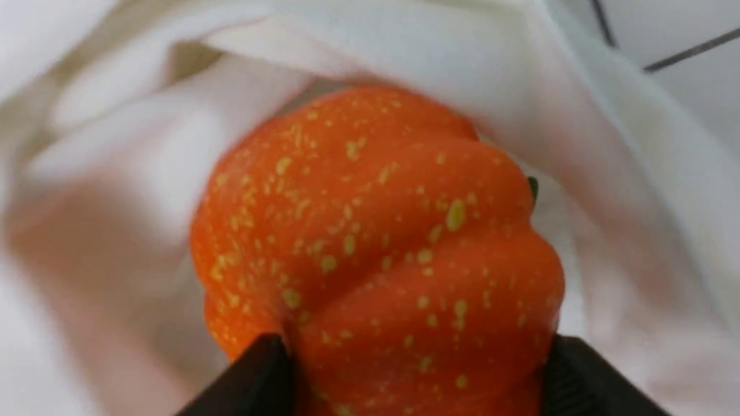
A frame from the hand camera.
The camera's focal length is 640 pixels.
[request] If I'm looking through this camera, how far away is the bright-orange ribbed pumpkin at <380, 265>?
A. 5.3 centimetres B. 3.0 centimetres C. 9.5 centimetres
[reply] C
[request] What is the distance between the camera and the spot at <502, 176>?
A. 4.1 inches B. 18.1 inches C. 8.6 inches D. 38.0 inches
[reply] A
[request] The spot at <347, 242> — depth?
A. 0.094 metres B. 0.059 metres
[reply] A
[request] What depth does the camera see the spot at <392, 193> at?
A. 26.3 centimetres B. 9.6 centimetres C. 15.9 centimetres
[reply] B
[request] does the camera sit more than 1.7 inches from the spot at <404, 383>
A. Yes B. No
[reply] A
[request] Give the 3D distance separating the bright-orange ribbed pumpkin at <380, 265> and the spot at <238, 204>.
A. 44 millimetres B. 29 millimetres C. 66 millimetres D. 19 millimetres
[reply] B
